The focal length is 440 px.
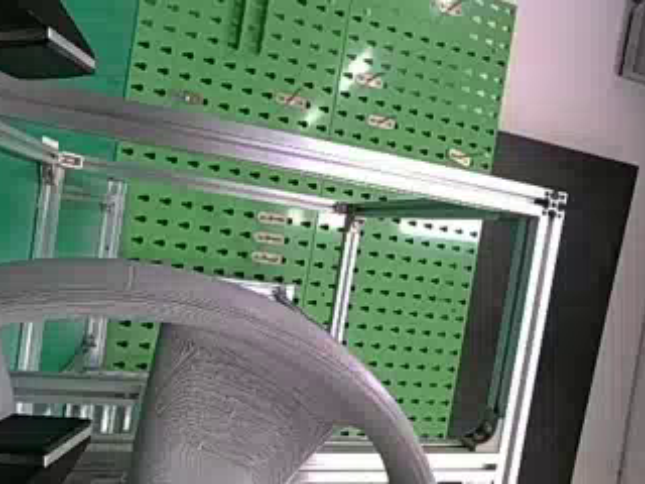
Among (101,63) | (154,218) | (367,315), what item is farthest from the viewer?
(367,315)

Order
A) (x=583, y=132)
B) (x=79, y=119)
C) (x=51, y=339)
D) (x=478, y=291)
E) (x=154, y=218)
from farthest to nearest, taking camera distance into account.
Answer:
(x=583, y=132) → (x=478, y=291) → (x=154, y=218) → (x=51, y=339) → (x=79, y=119)

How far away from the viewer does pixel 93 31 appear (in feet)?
2.22

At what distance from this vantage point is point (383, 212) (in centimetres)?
57.2

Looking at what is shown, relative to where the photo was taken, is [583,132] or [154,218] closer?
[154,218]

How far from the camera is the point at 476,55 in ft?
4.07

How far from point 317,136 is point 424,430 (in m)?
0.89

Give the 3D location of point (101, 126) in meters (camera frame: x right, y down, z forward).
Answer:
(-0.116, -0.061, 0.224)

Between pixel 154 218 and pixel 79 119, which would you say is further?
pixel 154 218

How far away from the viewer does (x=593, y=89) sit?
151.2cm

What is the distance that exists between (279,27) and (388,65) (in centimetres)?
30.2

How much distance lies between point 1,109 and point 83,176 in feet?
1.91

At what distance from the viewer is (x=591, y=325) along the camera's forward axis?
1.52 meters

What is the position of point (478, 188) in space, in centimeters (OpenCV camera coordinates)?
(10.4, -3.6, 29.4)

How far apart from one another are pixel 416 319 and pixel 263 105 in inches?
27.93

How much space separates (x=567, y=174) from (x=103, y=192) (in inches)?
54.27

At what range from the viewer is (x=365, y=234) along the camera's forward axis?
46.31 inches

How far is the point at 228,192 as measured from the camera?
61.9cm

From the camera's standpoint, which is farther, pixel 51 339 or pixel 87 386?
pixel 51 339

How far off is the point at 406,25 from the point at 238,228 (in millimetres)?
705

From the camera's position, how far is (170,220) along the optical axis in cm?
102.4

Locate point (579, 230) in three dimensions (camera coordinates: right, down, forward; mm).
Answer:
(856, -37, 1474)

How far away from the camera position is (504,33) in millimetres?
1265
